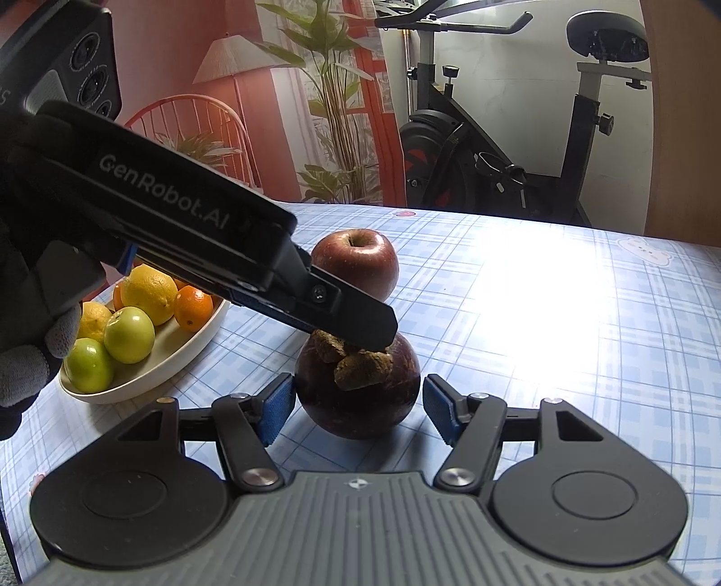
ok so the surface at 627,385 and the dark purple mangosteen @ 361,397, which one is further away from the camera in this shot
I think the surface at 627,385.
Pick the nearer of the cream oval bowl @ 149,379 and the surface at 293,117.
The cream oval bowl @ 149,379 is closer to the camera.
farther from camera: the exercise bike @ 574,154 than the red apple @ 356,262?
yes
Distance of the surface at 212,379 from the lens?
The camera is 220 mm from the surface at 212,379.
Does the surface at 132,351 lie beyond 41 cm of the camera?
no
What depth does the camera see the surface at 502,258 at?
That's 283 mm.
